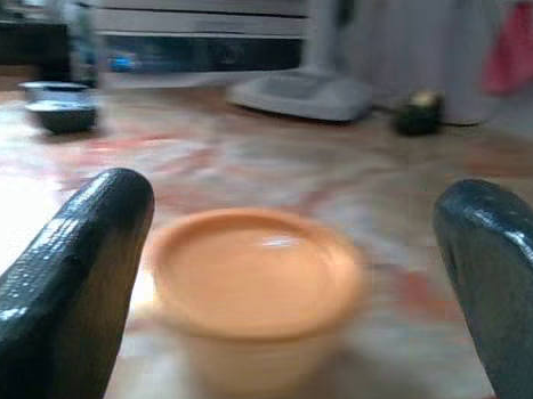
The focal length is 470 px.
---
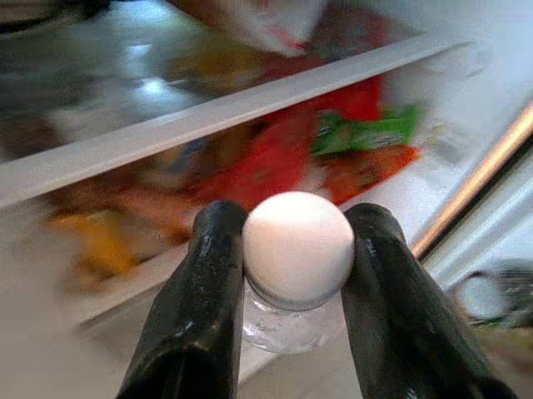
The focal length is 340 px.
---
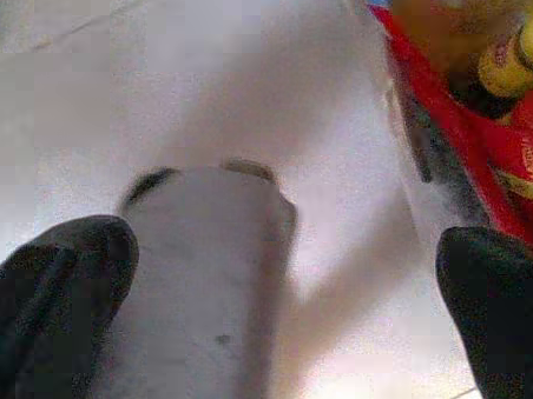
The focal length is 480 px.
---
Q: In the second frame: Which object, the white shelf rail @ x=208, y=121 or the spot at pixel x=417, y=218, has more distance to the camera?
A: The spot at pixel x=417, y=218.
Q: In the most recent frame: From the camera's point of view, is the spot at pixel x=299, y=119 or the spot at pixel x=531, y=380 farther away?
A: The spot at pixel x=299, y=119.
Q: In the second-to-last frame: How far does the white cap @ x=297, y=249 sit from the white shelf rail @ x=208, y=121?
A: 20.7 cm.
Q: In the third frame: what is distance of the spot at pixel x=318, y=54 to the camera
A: 54.3 cm.
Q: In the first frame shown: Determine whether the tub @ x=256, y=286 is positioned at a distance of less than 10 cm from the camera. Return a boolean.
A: False
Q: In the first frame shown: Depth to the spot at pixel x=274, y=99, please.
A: 77.9 cm.
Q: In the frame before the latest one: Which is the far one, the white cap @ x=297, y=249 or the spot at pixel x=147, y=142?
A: The spot at pixel x=147, y=142.
